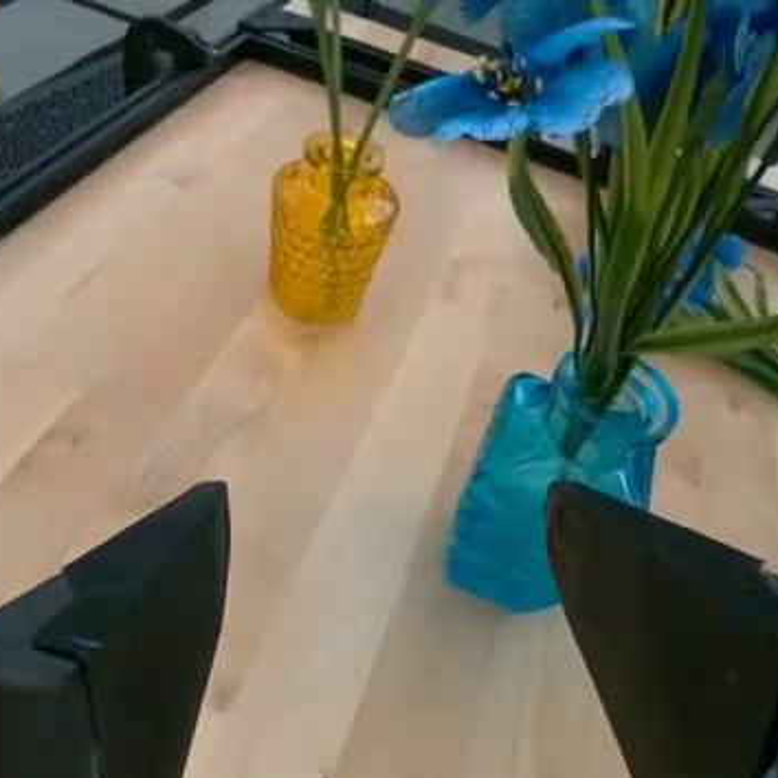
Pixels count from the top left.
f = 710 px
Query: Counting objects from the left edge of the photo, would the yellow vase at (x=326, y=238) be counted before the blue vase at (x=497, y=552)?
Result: yes
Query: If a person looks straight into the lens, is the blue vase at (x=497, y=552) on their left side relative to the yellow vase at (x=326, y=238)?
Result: yes
